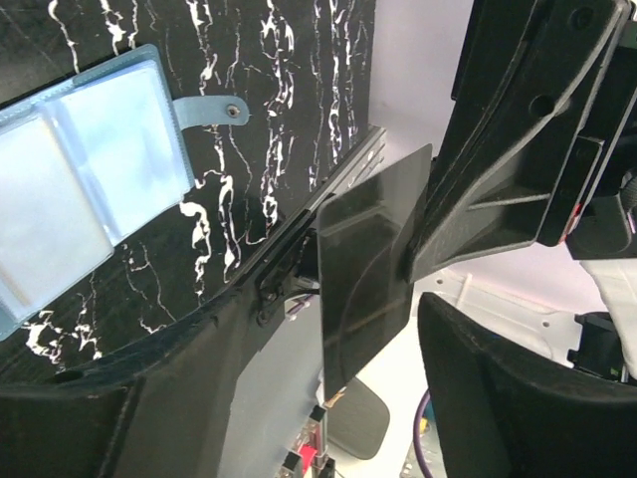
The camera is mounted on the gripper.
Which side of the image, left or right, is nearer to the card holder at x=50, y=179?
left

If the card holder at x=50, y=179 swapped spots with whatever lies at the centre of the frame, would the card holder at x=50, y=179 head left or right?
right

